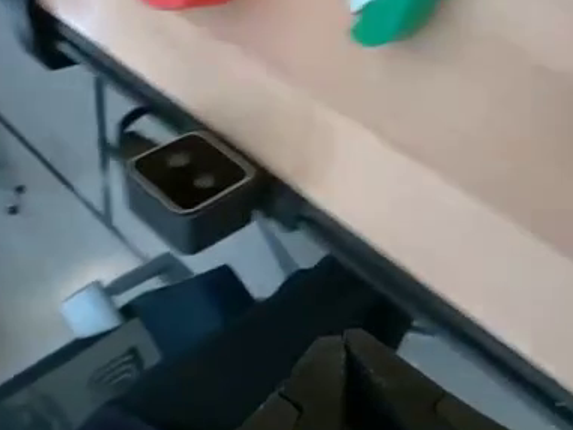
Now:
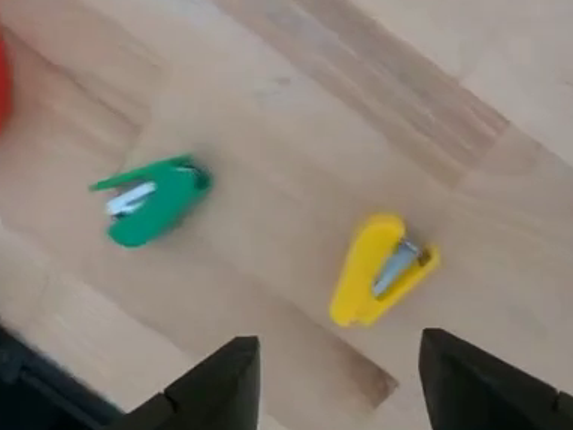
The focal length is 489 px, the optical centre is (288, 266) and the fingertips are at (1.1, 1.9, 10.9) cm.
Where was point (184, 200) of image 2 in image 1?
out of view
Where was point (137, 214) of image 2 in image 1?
[379, 1]
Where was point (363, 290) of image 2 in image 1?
out of view
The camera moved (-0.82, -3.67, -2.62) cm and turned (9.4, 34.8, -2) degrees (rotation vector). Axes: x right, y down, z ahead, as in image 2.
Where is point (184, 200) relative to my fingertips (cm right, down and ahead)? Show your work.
In image 1: out of view, so can't triangulate
Depth by eye ~ 16.7 cm
Right of the camera = (x - centre x) * depth / focal length = (184 - 288) * 16.7 / 489 = -3.6 cm
Down from the camera = (y - centre y) * depth / focal length = (200 - 266) * 16.7 / 489 = -2.3 cm
From the fingertips = (right, down, depth) - fingertips = (-3.6, -2.3, 16.7) - (1.1, 1.9, 10.9) = (-4.7, -4.2, 5.8) cm
Between the fingers? no
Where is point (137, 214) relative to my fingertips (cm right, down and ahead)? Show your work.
In image 1: (379, 1)
Lens distortion: small
Without the rotation = (379, 1) rotated by (-9.4, -34.8, 2) degrees = (80, 82)
Parallax in y = 82 - 214 = -132 px
Pixels from centre = 82 - 266 = -184 px
Depth = (focal length * move down - pixels from centre * move ahead) / parallax = (489 * (-3.67) - (-184) * (-2.62)) / (-132) = (-1794.63 - 482.08) / (-132) = -2276.71 / (-132) = 17.2 cm
Right of the camera = (x - centre x) * depth / focal length = (137 - 288) * 17.2 / 489 = -5.3 cm
Down from the camera = (y - centre y) * depth / focal length = (214 - 266) * 17.2 / 489 = -1.8 cm
From the fingertips = (right, down, depth) - fingertips = (-5.3, -1.8, 17.2) - (1.1, 1.9, 10.9) = (-6.4, -3.7, 6.3) cm
Between the fingers? no
